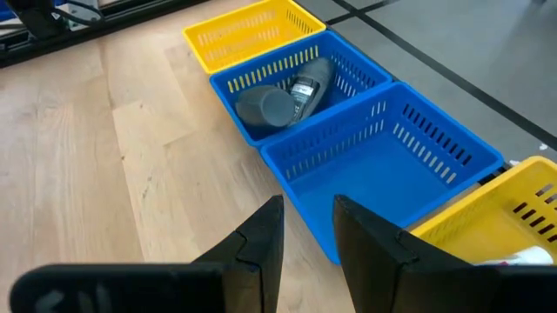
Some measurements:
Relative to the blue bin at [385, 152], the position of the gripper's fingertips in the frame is lower.
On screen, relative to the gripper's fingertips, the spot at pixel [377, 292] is lower.
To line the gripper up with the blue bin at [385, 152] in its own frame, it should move 0.097 m to the right and 0.039 m down.
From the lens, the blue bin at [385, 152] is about 0.286 m away.
